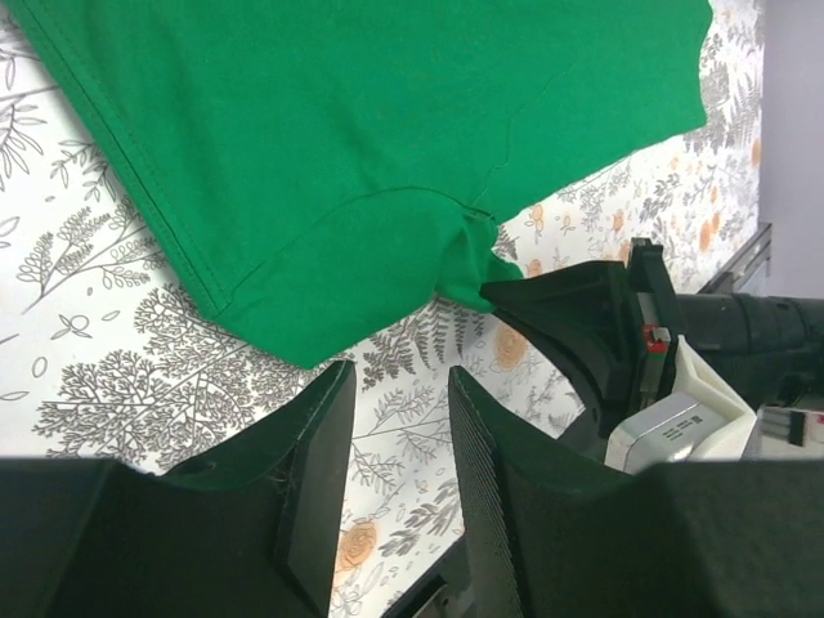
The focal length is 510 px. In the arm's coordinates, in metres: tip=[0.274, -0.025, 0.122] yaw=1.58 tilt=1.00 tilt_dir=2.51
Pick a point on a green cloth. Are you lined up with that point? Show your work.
Green cloth: pixel (325, 160)
Where the gripper would land if lowered vertically: (243, 329)
Error right in the image ≈ 0.046 m
Error up in the image ≈ 0.078 m
Image right, in the arm's axes = (cos(yaw), sin(yaw)) = (cos(1.58), sin(1.58)) = (-0.009, 1.000)
Image up, in the arm's axes = (-sin(yaw), cos(yaw)) = (-1.000, -0.009)
Move = error right · image right + error up · image up = 0.046 · (-0.009, 1.000) + 0.078 · (-1.000, -0.009) = (-0.078, 0.045) m
Target = tip + move = (0.274, -0.025) + (-0.078, 0.045) = (0.196, 0.020) m
Length of the move = √((-0.078)² + 0.045²) = 0.090 m
Lined up (within 0.02 m)? 0.090 ≥ 0.02, so no
